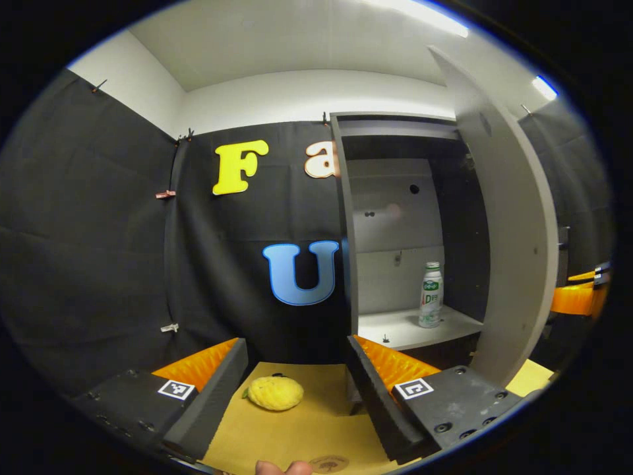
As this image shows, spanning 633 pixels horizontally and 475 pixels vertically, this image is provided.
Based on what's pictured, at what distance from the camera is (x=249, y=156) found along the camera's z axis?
0.96 m

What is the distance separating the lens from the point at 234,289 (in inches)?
34.65

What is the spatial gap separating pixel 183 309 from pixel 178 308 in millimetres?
29

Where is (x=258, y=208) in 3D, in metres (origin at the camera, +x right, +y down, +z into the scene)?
(-0.262, -0.154, 0.931)

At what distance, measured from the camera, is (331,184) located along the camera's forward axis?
0.95 meters

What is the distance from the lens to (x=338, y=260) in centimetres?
88.9

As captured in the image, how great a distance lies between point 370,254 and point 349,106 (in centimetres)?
97.4

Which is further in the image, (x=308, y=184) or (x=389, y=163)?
(x=308, y=184)

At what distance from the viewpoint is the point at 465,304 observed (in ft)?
1.69

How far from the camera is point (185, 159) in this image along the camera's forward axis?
955 mm

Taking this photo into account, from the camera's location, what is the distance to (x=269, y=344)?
0.85m

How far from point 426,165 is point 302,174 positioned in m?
0.56

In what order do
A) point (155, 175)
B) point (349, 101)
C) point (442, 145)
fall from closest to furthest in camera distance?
point (442, 145) < point (155, 175) < point (349, 101)

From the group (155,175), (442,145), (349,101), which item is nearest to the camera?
(442,145)

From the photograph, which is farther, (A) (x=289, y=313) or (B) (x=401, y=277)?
(A) (x=289, y=313)

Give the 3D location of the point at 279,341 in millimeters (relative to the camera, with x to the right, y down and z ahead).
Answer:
(-158, 544, 855)

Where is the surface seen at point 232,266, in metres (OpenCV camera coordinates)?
(-0.379, 0.148, 0.894)

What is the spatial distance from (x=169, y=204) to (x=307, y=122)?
889 millimetres

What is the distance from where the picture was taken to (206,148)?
3.177 ft

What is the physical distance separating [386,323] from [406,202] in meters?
0.48

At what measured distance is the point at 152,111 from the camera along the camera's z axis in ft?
2.46

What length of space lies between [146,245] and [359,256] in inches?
35.48

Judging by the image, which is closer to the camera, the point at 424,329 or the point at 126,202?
the point at 424,329
